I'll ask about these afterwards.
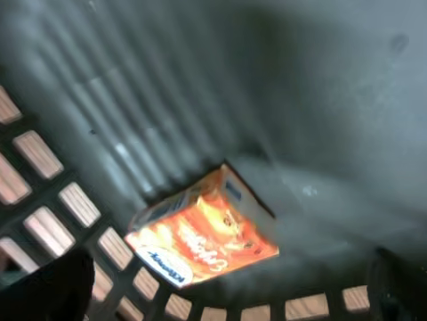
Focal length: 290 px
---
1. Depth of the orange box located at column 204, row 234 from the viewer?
15.3 cm
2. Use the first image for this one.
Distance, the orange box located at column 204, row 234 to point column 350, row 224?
8.5 cm
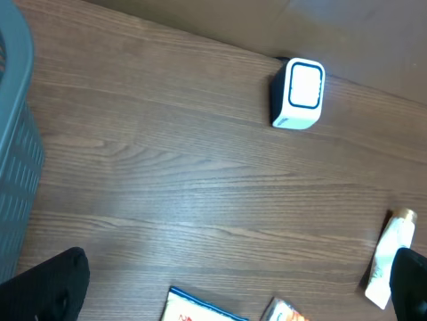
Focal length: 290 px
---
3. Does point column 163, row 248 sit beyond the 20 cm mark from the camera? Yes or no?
Yes
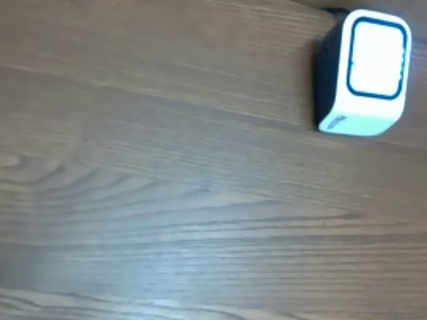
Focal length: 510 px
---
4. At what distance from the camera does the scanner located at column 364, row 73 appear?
55.2 cm
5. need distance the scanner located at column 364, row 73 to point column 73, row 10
31.4 cm
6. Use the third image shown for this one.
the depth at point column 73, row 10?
55.0 cm
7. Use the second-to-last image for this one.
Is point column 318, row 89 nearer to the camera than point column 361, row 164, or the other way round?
Point column 318, row 89
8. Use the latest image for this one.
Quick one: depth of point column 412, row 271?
59.3 cm
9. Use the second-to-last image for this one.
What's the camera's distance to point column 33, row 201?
43.4 cm
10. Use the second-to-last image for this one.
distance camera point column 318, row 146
62.6 cm
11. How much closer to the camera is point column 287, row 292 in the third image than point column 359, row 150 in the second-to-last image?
12.3 cm
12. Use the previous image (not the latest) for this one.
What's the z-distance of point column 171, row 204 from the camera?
50.5 cm
